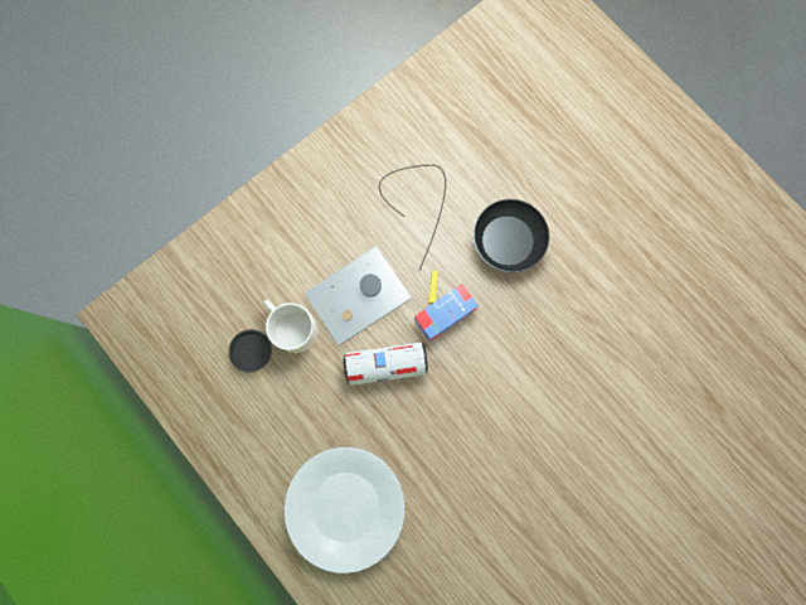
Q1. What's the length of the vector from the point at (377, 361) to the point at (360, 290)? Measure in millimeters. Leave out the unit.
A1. 134

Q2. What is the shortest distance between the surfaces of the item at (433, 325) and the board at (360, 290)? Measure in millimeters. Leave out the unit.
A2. 33

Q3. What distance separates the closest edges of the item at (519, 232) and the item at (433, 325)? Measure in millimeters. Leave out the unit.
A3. 53

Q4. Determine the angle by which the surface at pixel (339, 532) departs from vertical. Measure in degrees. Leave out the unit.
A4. 90

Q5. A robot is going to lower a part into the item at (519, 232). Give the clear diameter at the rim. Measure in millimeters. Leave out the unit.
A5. 127

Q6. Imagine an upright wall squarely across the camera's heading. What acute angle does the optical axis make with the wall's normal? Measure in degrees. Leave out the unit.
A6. 79

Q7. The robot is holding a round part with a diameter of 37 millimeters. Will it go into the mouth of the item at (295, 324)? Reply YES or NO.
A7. YES

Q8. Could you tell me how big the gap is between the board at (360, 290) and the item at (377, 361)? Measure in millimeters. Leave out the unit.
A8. 23

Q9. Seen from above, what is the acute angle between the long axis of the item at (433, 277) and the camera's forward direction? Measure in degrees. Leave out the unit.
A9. 5

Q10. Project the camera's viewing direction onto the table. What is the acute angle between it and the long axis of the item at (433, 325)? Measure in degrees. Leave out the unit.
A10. 54

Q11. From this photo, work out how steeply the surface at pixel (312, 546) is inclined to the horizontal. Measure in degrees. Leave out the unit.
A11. 26

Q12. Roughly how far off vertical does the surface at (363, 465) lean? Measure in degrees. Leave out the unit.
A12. 64

